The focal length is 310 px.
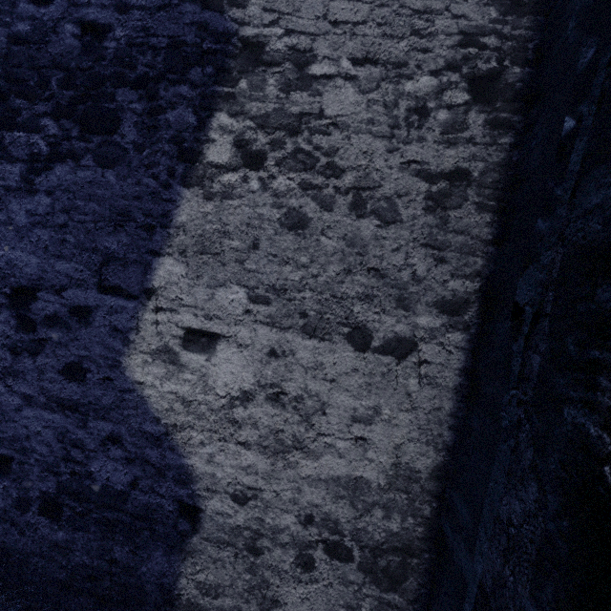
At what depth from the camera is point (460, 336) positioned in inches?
74.3

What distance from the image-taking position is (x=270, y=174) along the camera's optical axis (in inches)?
79.9

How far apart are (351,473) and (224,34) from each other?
303cm

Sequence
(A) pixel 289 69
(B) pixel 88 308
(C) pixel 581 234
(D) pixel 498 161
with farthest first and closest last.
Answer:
(B) pixel 88 308 > (A) pixel 289 69 > (D) pixel 498 161 > (C) pixel 581 234

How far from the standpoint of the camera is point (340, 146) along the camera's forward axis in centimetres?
198

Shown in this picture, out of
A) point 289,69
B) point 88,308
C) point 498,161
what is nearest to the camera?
point 498,161

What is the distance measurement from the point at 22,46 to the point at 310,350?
307 cm

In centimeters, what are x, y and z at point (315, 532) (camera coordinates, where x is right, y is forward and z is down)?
(6, 198, 147)

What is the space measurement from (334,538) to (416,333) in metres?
1.42

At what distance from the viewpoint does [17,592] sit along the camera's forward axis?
222 cm

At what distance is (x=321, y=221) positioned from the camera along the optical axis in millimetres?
1990

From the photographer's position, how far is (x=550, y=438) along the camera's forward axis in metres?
1.16

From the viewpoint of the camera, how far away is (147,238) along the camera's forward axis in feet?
6.97

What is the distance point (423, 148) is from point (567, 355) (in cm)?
143

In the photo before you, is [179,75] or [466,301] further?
[179,75]

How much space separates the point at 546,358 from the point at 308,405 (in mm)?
1290

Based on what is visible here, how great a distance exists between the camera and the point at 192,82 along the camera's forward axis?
2.10 m

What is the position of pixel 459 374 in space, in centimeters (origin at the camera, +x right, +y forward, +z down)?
(95, 189, 43)

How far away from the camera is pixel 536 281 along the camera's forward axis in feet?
4.72

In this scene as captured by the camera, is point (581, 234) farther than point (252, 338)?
No

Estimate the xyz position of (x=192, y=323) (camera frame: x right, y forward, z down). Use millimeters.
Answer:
(-772, 2084, 120)

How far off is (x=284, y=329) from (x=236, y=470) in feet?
3.26

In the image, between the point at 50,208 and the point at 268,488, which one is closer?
the point at 268,488
